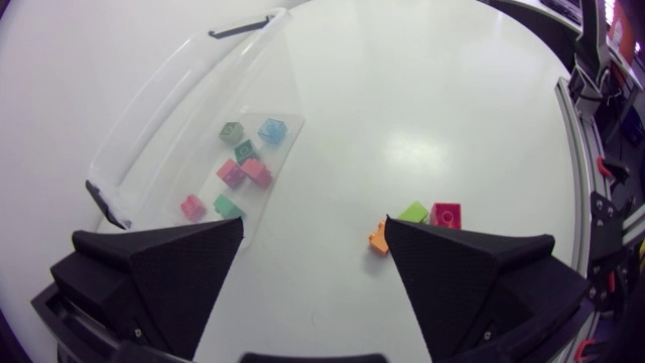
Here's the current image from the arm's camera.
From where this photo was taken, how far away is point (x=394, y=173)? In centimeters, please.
27.5 cm
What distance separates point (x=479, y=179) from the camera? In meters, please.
0.236 m
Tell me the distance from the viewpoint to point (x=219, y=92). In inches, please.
6.4 in
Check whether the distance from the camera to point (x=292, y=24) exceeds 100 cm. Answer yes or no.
no
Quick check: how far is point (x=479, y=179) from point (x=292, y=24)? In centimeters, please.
65.6 cm
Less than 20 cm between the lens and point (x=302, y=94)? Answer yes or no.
no
